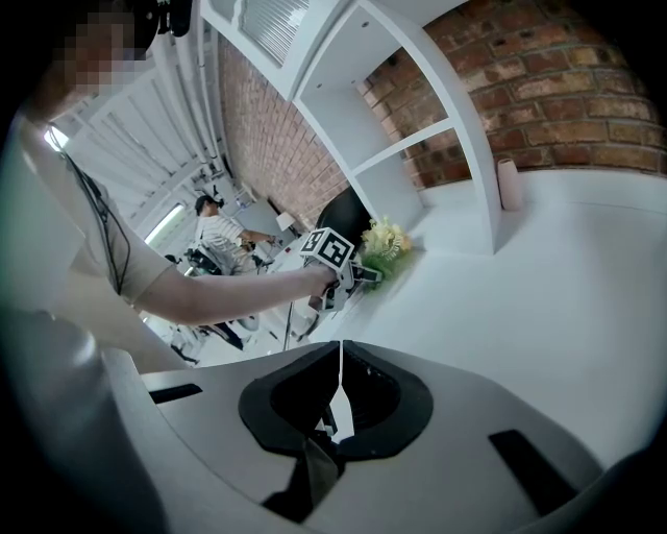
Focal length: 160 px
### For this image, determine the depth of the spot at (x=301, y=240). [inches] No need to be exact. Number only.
66

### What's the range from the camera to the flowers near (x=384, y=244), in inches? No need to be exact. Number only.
14

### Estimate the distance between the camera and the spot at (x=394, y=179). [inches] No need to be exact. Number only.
17

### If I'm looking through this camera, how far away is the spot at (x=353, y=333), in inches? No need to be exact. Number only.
13

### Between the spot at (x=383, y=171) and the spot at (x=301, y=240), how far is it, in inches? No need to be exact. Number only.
55

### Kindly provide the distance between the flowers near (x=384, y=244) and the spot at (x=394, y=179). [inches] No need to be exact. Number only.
9

